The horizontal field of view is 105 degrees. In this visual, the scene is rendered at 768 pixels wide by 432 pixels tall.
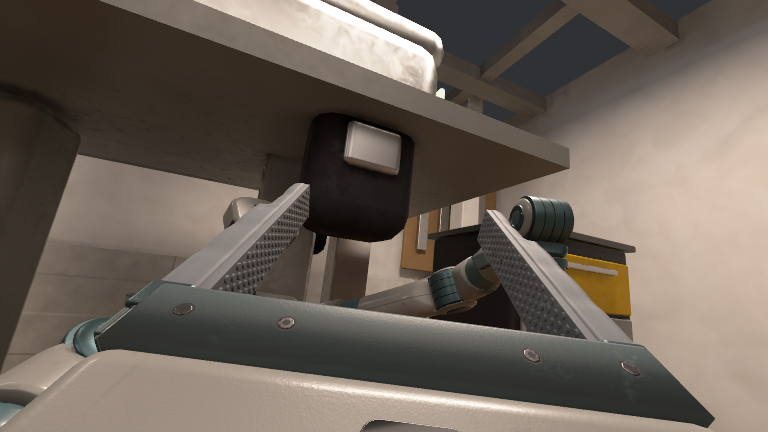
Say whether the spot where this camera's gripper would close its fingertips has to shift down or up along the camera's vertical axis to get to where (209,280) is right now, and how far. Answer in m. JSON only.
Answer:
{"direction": "down", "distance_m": 0.023}

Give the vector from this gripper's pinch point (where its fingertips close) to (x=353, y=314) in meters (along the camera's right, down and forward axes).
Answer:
(-0.016, 0.027, -0.133)

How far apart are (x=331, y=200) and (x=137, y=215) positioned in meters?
2.85

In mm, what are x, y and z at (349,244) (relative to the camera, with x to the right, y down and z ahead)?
(-263, 217, 2269)

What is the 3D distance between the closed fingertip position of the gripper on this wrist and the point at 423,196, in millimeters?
1446

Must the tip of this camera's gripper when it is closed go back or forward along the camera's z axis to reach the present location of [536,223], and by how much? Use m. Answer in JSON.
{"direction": "forward", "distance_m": 0.207}

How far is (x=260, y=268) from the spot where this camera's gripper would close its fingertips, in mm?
102

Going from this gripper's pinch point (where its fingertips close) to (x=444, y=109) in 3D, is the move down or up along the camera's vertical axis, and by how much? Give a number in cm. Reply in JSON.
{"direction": "up", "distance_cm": 31.9}

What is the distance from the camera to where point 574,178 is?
130.79 inches

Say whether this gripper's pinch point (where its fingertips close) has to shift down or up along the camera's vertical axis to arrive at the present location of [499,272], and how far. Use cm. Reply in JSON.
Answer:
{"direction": "down", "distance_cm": 3.4}

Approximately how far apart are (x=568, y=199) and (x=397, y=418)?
3.89 metres

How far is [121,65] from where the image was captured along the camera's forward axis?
779 millimetres

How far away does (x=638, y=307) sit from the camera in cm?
256.9

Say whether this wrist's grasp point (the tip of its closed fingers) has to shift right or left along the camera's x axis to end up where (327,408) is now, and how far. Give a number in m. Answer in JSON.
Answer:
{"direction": "left", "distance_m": 0.018}

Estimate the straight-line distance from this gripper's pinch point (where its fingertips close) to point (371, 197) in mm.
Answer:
682

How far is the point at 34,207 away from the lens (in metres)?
1.00

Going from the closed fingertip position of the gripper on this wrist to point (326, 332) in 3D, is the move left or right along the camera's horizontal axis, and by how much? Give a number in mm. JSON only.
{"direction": "left", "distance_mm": 21}

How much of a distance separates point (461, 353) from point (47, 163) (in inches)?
59.89

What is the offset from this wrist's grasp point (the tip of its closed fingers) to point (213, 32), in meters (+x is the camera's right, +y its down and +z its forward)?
(-0.387, -0.406, 0.454)

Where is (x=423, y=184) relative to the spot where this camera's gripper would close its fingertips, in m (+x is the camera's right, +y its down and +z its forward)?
(0.183, -0.150, 1.234)
